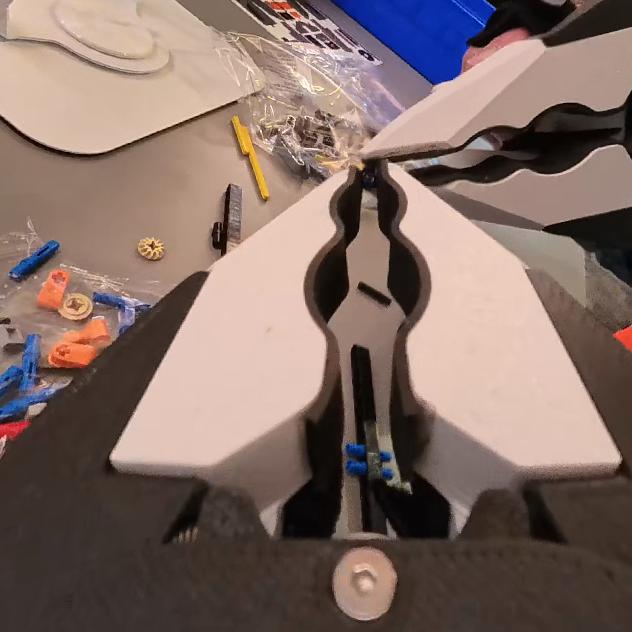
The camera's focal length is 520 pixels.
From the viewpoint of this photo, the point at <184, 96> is 34.9 centimetres away.
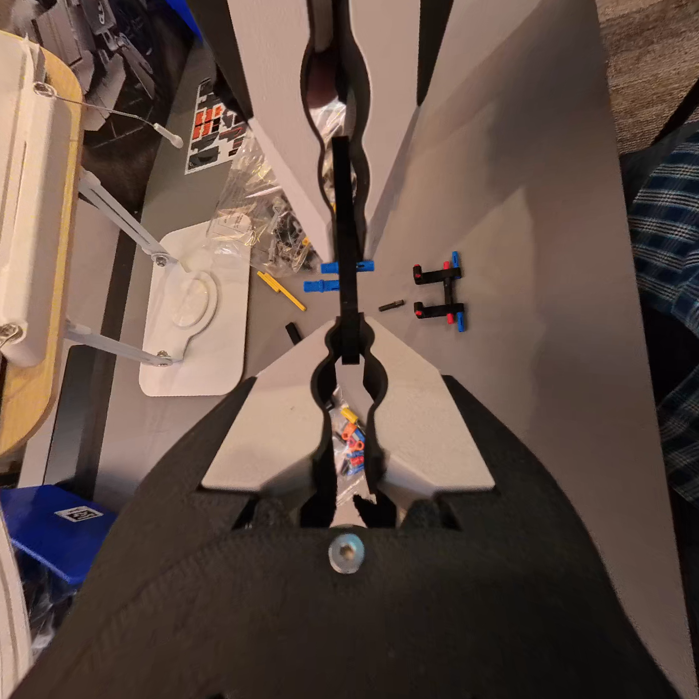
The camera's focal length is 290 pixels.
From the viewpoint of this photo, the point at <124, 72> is 40.4 centimetres away.
